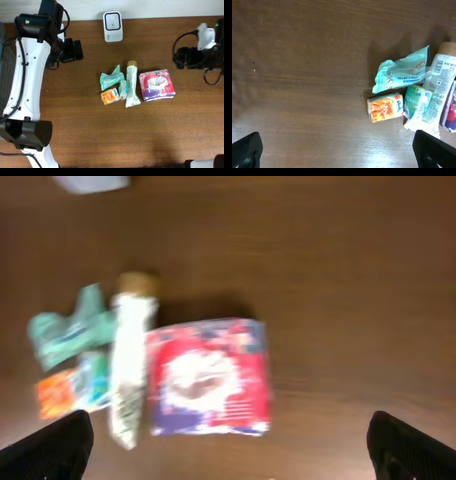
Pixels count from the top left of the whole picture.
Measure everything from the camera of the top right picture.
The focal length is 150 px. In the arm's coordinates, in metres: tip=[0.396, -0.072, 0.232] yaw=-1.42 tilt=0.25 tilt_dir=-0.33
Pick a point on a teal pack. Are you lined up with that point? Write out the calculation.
Teal pack: at (400, 71)
Going straight down, the gripper lands at: (324, 75)
Error right in the image ≈ 0.151 m
Error up in the image ≈ 0.013 m
Image right, in the arm's axes = (cos(yaw), sin(yaw)) = (cos(-1.42), sin(-1.42)) = (0.150, -0.989)
Image up, in the arm's axes = (-sin(yaw), cos(yaw)) = (0.989, 0.150)
Move = error right × image right + error up × image up = 0.151 × (0.150, -0.989) + 0.013 × (0.989, 0.150) = (0.036, -0.147) m
Goal = tip + move = (0.396, -0.072) + (0.036, -0.147) = (0.432, -0.219) m
Distance to move = √(0.036² + (-0.147)²) = 0.151 m
Lined up (within 0.02 m)? 0.151 ≥ 0.02, so no
